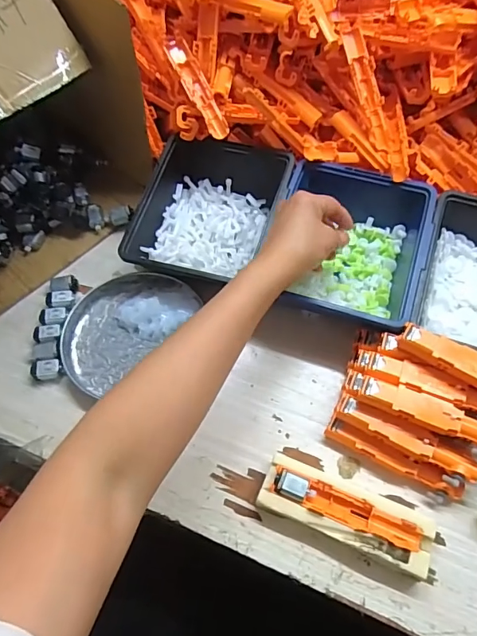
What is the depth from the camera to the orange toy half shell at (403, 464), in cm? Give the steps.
Edge pixels: (326, 428), (463, 495)
Physical size across the view ≈ 13.0 cm
Apparent size = sqrt((463 - 326)^2 + (495 - 428)^2) = 153 px
Focal length ≈ 450 px
Distance = focal length * physical size / apparent size = 450 * 13.0 / 153 = 38.2 cm
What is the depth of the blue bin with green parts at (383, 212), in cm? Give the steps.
Edge pixels: (368, 171), (337, 315)
Physical size across the view ≈ 15.1 cm
Apparent size = sqrt((368 - 337)^2 + (315 - 171)^2) = 147 px
Distance = focal length * physical size / apparent size = 450 * 15.1 / 147 = 46.2 cm
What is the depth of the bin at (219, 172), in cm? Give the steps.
Edge pixels: (237, 143), (172, 275)
Physical size across the view ≈ 15.8 cm
Apparent size = sqrt((237 - 172)^2 + (275 - 143)^2) = 147 px
Distance = focal length * physical size / apparent size = 450 * 15.8 / 147 = 48.4 cm
